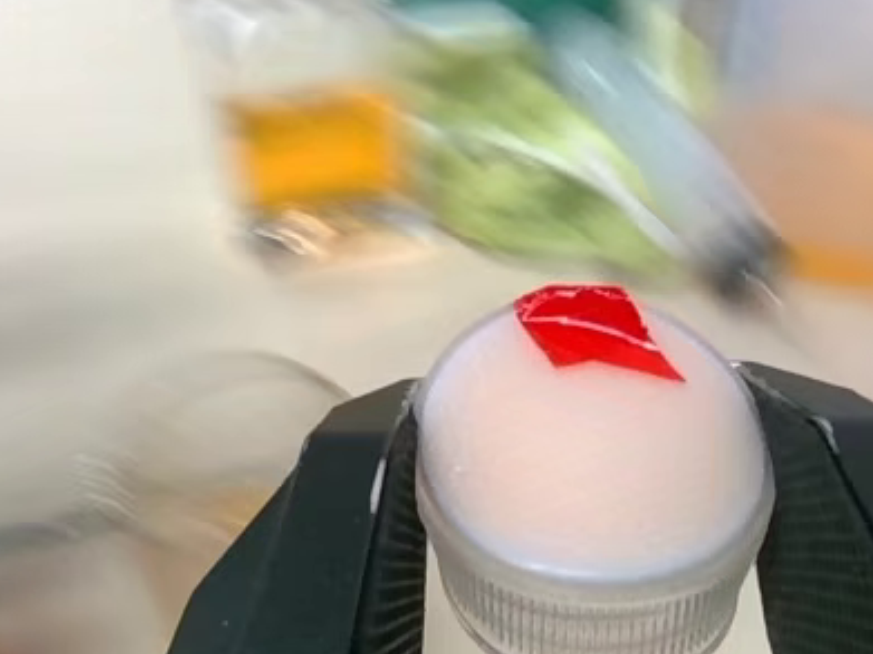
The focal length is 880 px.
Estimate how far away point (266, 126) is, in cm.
39.5
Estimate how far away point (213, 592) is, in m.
0.063
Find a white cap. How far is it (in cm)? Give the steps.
Location: (595, 487)
Opposite edges: (418, 491), (773, 482)
Apparent size = √((773 − 418)² + (491 − 482)²) = 355 px
Real size ≈ 3.2 cm
Distance from the camera = focal length × real size ÷ apparent size = 880 × 3.2 ÷ 355 = 7.9 cm
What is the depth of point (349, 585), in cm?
6.2
